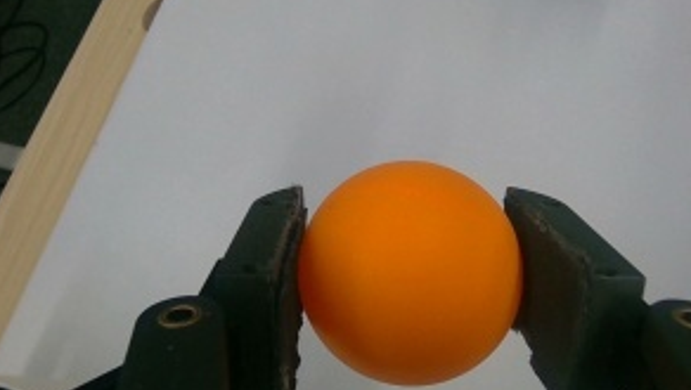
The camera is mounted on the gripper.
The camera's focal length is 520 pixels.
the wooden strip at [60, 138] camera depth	48 cm
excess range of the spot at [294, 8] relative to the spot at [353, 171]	7 cm
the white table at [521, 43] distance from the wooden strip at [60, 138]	41 cm
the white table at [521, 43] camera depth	37 cm
